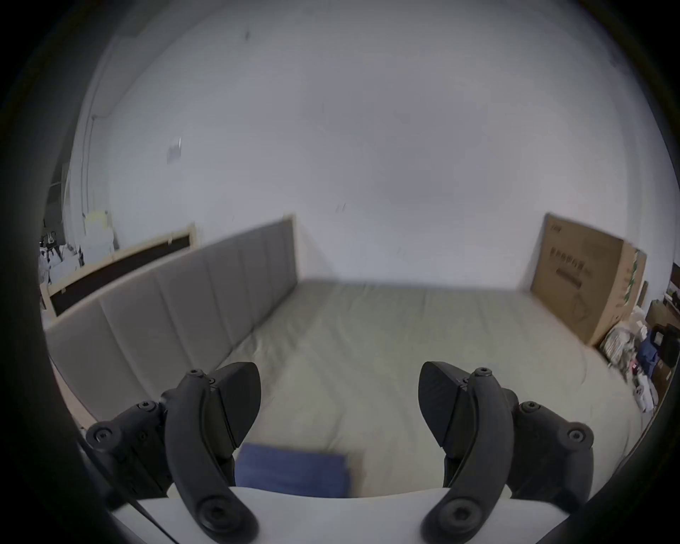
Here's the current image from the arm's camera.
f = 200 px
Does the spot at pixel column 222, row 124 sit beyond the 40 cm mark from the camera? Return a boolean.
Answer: true
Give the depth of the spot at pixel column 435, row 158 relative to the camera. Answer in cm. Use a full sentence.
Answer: The estimated depth of the spot at pixel column 435, row 158 from the camera is 83.0 cm.
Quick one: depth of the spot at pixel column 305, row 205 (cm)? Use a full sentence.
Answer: The picture puts the spot at pixel column 305, row 205 at a depth of 107.8 cm.
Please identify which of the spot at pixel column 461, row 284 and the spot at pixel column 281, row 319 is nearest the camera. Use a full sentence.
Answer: The spot at pixel column 461, row 284 and the spot at pixel column 281, row 319 differ in depth, and the closer of them is the spot at pixel column 281, row 319.
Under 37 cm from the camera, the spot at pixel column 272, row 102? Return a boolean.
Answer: false
